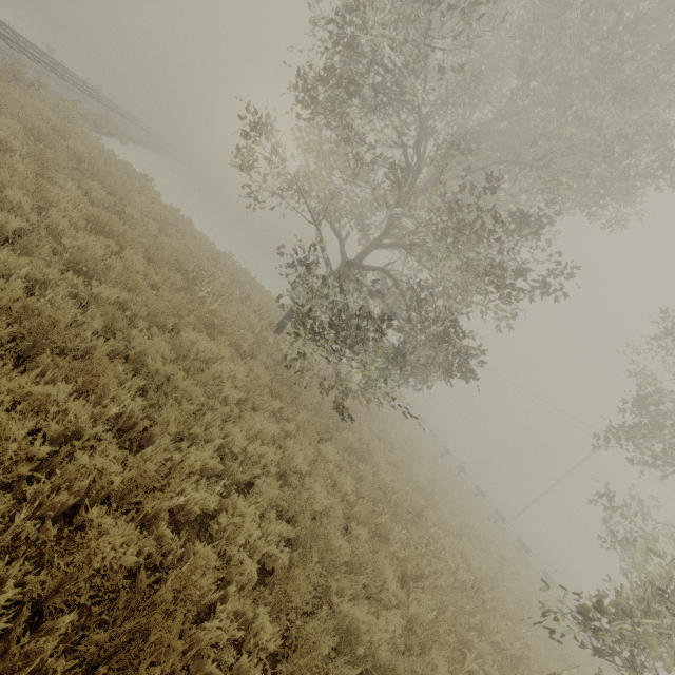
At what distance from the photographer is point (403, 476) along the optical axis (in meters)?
12.2

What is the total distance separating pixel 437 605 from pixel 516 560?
14.7 m

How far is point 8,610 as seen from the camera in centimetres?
228

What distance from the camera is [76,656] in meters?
2.37

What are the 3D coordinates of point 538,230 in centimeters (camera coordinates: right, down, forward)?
(505, -269, 848)

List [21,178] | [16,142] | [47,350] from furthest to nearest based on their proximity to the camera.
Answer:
[16,142], [21,178], [47,350]

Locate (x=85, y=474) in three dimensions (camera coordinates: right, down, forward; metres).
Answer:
(-2.29, 1.24, 3.07)

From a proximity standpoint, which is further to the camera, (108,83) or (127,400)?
(108,83)

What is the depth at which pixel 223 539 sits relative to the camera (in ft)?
12.7

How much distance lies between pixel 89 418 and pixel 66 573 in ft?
4.68

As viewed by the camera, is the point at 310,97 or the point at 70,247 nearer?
the point at 70,247

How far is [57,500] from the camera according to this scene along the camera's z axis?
279 cm

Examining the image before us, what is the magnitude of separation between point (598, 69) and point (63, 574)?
13.6 meters

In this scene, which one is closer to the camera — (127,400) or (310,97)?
(127,400)

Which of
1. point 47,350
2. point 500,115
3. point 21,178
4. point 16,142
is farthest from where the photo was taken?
point 500,115

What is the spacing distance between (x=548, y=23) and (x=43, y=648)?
1613cm

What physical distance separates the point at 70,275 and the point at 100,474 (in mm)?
3462

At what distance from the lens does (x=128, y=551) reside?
8.60 ft

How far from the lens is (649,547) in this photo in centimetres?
629

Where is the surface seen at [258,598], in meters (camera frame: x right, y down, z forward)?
(-0.87, 2.89, 3.73)

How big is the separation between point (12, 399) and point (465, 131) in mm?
13227

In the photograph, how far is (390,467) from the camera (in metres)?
11.6

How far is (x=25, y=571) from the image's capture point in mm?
2496
